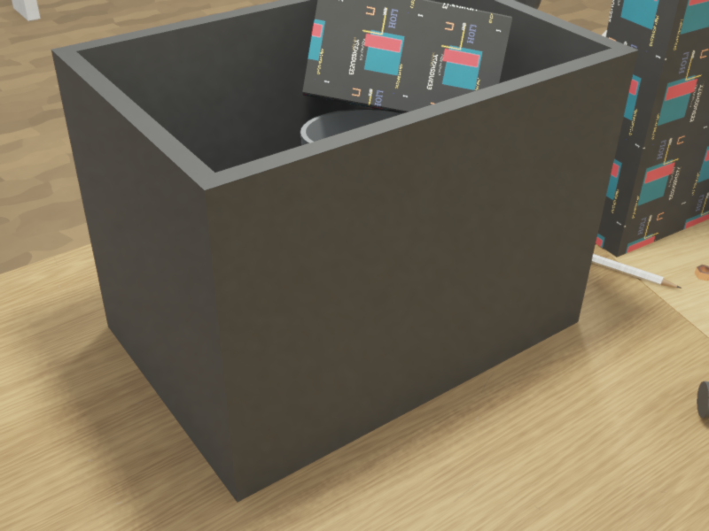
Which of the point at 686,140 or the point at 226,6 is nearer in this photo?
the point at 686,140

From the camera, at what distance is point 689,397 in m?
0.59

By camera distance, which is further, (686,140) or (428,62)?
(686,140)

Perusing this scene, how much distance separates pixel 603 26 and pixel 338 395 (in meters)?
2.87

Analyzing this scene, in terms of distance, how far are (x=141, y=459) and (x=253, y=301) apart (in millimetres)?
169

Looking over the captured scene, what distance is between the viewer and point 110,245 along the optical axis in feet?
1.82

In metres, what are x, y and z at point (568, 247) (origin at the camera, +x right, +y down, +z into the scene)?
(0.150, -0.013, 0.593)

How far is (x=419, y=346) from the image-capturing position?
54.6cm

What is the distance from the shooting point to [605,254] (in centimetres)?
73.1

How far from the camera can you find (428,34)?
0.54 meters

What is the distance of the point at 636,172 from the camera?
2.216ft

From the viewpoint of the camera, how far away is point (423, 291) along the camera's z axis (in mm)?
519

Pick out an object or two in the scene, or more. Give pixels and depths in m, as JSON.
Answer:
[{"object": "box", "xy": [402, 52], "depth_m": 0.541}]

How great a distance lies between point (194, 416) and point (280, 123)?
22.9 centimetres

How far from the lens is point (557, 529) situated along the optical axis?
1.643 feet

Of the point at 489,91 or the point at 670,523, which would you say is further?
the point at 670,523

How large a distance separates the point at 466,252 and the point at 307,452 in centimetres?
16.0

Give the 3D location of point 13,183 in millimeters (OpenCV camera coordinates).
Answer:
(-850, -205, 2117)
